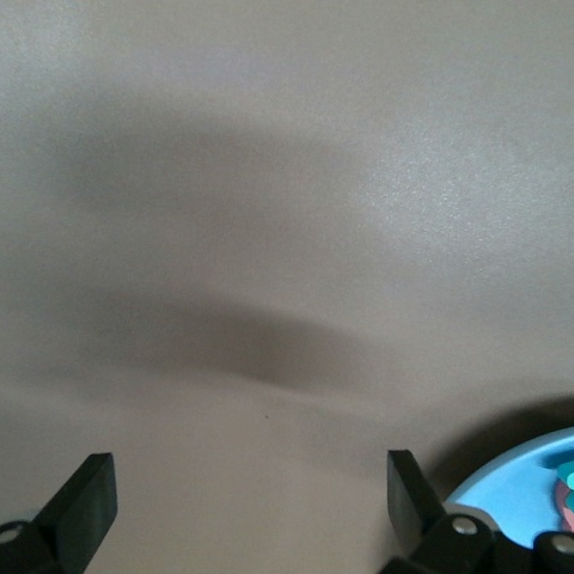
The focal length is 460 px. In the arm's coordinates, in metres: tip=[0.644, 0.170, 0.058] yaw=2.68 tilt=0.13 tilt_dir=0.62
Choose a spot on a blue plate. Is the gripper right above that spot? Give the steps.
Blue plate: at (519, 502)
Spot straight below the gripper: (266, 385)
Gap right in the picture ≈ 0.122 m
Gap up in the picture ≈ -0.057 m
Picture right, in the arm's axes = (cos(yaw), sin(yaw)) = (cos(2.68), sin(2.68)) = (-0.895, 0.445)
Picture up, in the arm's axes = (-sin(yaw), cos(yaw)) = (-0.445, -0.895)
Move = gap right · picture right + gap up · picture up = 0.122 · (-0.895, 0.445) + (-0.057) · (-0.445, -0.895) = (-0.084, 0.105) m
New position = tip + move = (0.644, 0.170) + (-0.084, 0.105) = (0.560, 0.275) m
Distance to move = √((-0.084)² + 0.105²) = 0.134 m
Lined up (within 0.02 m)? 0.134 ≥ 0.02, so no
